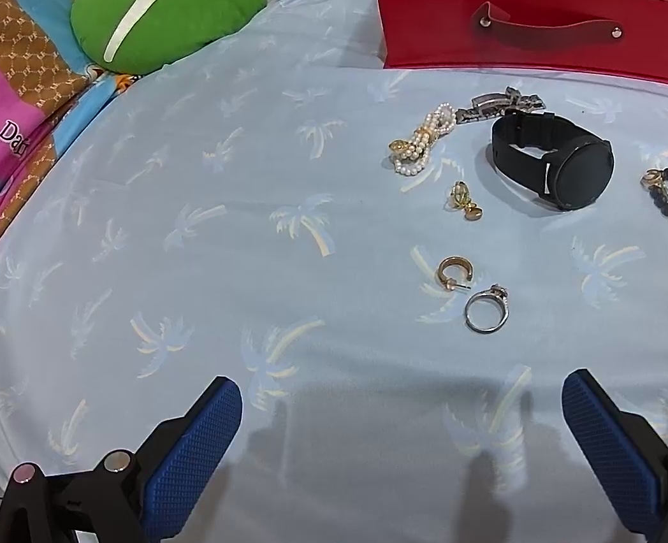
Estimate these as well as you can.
Q: From the spot at pixel x=324, y=398, how far is the light blue sheet at x=206, y=241 (mm)? Roughly is fine. Answer in a sentence.
A: The Euclidean distance from the spot at pixel x=324, y=398 to the light blue sheet at x=206, y=241 measures 138 mm.
Q: How far into the scene is the black watch at x=555, y=160, counting from the camera (mm)? Roughly is fine. Tell me briefly.
A: The black watch at x=555, y=160 sits 174 mm from the camera.
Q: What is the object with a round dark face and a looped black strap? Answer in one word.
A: Watch
Q: The spot at pixel x=128, y=46 or the light blue sheet at x=206, y=241, farther from camera? Answer in a sentence.
A: Of the spot at pixel x=128, y=46 and the light blue sheet at x=206, y=241, the more remote from the camera is the spot at pixel x=128, y=46.
Q: Find the difference in distance from the camera, the green cushion at x=164, y=6 versus the point at x=531, y=16. Use mm. Roughly is fine. Answer in a sentence.
A: From the camera, the green cushion at x=164, y=6 is more distant than the point at x=531, y=16 by 242 mm.
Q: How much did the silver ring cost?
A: The photo doesn't show what the ring cost, so I can't tell.
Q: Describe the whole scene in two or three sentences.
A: Several pieces of jewellery and a black watch lie on a pale blue sheet printed with palm trees. A red item with a handle is at the top right, and a green cushion and colourful fabrics are at the top left. Two gripper fingers with blue pads reach in from the bottom corners.
